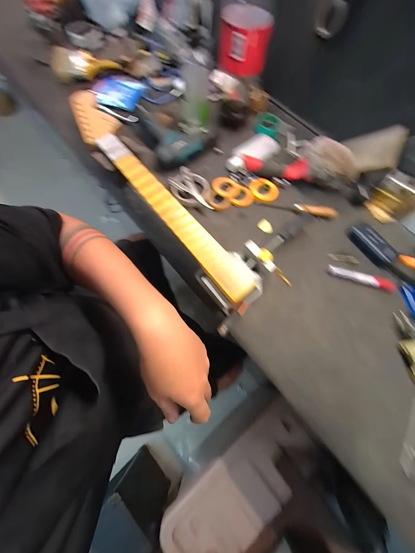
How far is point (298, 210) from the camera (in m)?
0.47
